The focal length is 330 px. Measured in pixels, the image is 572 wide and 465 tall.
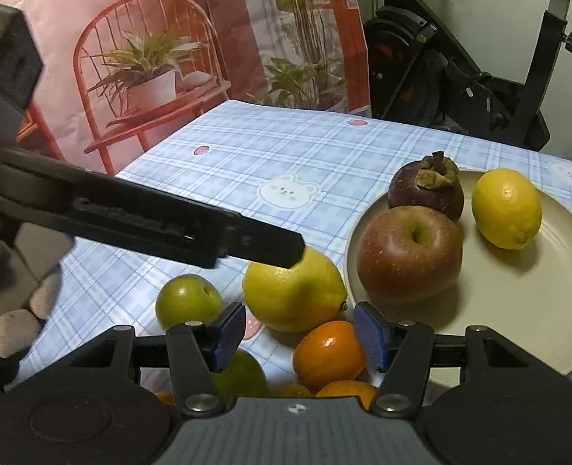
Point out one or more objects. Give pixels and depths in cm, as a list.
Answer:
- dark mangosteen (428, 189): 19.9 cm
- small lemon (507, 209): 17.5 cm
- red apple (409, 257): 16.2 cm
- beige plate (553, 289): 16.4 cm
- green fruit (188, 300): 19.4 cm

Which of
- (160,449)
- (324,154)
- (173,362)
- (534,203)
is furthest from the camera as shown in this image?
(324,154)

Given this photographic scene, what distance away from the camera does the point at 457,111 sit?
35.08 inches

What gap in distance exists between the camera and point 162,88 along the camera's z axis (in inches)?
30.11

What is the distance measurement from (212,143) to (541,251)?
0.42m

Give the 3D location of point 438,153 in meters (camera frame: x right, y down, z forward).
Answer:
(0.103, -0.054, 0.200)

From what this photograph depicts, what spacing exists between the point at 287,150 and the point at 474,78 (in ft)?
1.77

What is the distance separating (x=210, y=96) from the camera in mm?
845

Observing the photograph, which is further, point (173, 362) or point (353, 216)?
point (353, 216)

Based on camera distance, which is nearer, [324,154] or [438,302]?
[438,302]

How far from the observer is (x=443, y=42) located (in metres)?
0.78

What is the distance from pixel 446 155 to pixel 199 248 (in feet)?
0.99

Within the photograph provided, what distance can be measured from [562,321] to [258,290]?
0.20 meters

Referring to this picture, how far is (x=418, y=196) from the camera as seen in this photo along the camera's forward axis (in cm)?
20.3

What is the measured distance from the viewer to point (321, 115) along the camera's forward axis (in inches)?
17.62

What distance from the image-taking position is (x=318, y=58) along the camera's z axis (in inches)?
35.76

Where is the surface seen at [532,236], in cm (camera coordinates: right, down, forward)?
(16.3, 0.3, 17.1)

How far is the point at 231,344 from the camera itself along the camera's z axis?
0.11 metres
